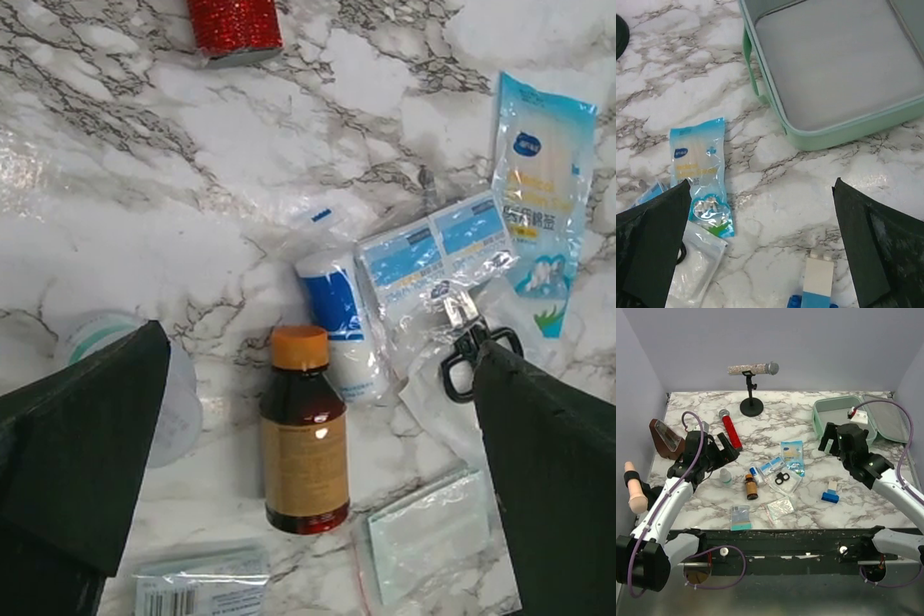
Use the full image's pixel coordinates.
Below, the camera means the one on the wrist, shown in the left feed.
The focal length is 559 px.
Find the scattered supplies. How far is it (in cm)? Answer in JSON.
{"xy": [320, 361], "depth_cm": 27.8}
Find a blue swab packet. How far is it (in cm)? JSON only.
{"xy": [541, 195], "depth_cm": 37.8}
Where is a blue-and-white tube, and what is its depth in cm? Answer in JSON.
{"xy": [344, 306], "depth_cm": 28.9}
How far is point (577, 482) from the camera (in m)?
0.086
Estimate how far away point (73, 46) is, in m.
0.239
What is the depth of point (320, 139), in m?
0.305
